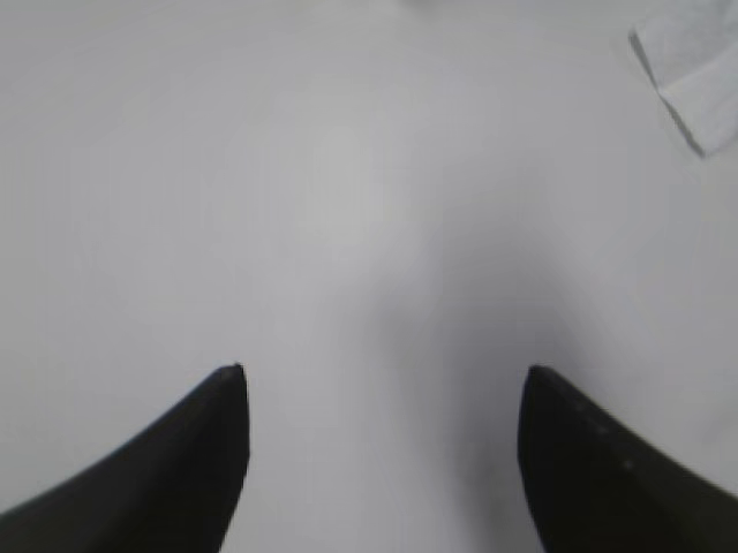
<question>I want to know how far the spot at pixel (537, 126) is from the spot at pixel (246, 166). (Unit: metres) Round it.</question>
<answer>0.17 metres</answer>
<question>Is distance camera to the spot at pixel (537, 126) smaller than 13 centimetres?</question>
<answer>no</answer>
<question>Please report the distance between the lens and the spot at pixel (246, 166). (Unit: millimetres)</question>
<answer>329 millimetres</answer>
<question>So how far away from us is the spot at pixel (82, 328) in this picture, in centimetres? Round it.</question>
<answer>34 centimetres</answer>
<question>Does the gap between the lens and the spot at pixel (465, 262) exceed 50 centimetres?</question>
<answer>no</answer>
